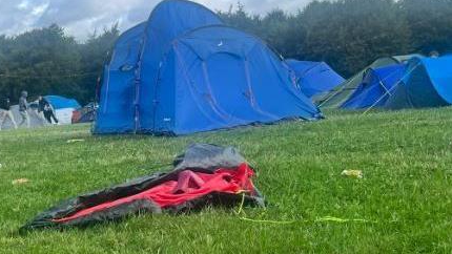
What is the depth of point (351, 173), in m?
6.246
